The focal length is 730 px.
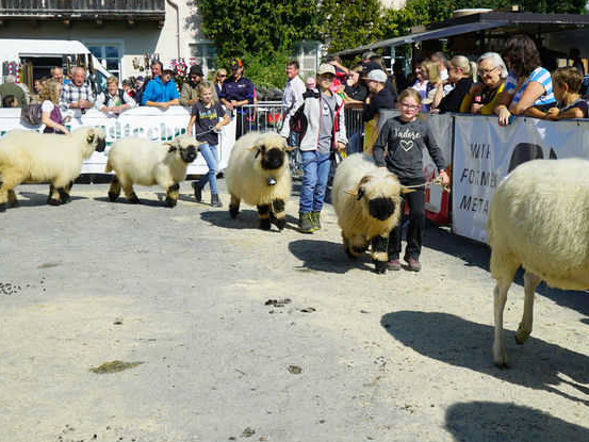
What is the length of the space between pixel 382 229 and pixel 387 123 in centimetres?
126

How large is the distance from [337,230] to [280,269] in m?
2.53

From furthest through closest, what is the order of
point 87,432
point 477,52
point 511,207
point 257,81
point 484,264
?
point 257,81 → point 477,52 → point 484,264 → point 511,207 → point 87,432

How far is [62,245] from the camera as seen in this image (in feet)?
30.5

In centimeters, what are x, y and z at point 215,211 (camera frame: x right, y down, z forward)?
(-129, -16, 1197)

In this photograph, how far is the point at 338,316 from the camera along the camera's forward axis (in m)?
6.31

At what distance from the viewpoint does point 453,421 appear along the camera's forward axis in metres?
4.26

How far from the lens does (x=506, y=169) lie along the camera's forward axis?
8.43 m

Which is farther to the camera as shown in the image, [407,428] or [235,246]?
[235,246]

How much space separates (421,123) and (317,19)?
1173 inches

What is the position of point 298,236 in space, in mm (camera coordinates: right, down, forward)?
(60, 219, 9969)

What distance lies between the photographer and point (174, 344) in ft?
18.3

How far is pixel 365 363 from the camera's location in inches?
204

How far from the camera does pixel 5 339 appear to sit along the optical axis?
5.77m

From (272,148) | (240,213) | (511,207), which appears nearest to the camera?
(511,207)

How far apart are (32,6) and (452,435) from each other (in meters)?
34.5

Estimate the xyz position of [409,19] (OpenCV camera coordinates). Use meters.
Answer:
(5.89, -10.31, 36.99)

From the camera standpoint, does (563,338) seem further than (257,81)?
No

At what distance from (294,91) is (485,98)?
439 cm

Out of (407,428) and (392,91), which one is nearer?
(407,428)

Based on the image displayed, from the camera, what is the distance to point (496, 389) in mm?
4763

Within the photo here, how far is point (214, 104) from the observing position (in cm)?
1233

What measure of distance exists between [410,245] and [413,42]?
1048 cm
